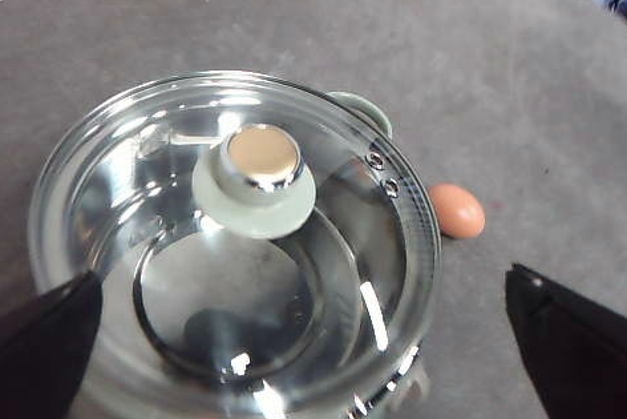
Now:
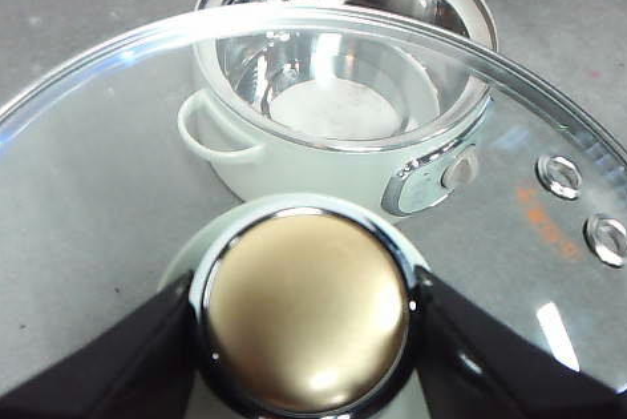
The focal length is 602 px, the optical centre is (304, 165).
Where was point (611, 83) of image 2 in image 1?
[514, 215]
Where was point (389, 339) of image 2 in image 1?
moved
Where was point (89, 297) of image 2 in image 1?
out of view
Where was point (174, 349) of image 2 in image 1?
on the gripper
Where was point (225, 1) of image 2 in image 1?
[79, 179]
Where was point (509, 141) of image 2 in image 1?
hidden
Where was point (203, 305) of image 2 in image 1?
moved
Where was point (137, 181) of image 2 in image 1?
out of view
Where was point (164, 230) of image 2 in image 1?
out of view
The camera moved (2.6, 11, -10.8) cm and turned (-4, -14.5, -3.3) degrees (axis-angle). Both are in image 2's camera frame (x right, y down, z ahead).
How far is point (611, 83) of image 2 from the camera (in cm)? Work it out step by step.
Same point in image 1: (514, 215)
Lens distortion: small
Without the rotation = (514, 215) rotated by (4, 14.5, 3.3) degrees = (702, 195)
Parallax in y = 195 − 83 = 112 px
Pixels from centre = 195 − 165 = 30 px
Depth = (focal length × move down − pixels from centre × move ahead) ÷ parallax = (602 × 11 − 30 × (-10.8)) ÷ 112 = (6622 − (-324)) ÷ 112 = 6946 ÷ 112 = 62.0 cm
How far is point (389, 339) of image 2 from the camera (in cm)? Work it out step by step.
Same point in image 1: it moved, so can't triangulate
Estimated depth ≈ 10.5 cm
